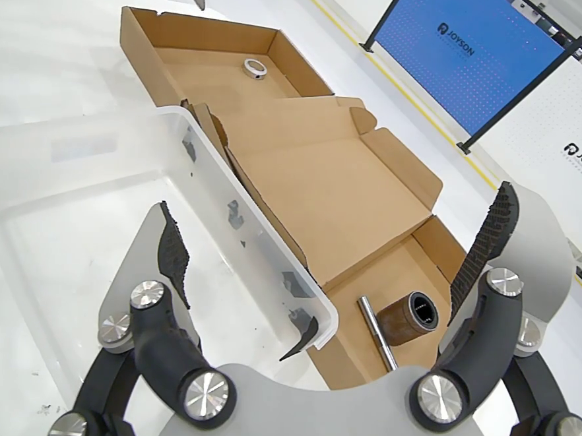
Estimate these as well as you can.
- Measuring x from the photo's centre, increasing to the left, is the dark cylinder at (414, 316)'s horizontal error negative or positive?
- negative
- Suppose a robot drags the dark cylinder at (414, 316) a little to the right. Relative to the image, is that toward the centre or away from the centre?
- away from the centre
